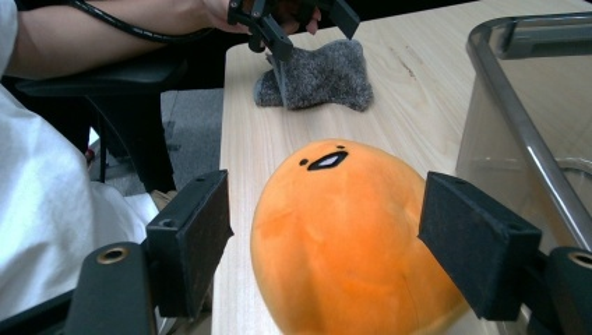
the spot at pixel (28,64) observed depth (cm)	38.0
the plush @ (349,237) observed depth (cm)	15.1
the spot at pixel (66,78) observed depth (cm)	41.0
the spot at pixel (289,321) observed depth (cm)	14.8
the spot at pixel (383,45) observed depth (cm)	47.9
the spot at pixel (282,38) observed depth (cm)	28.1
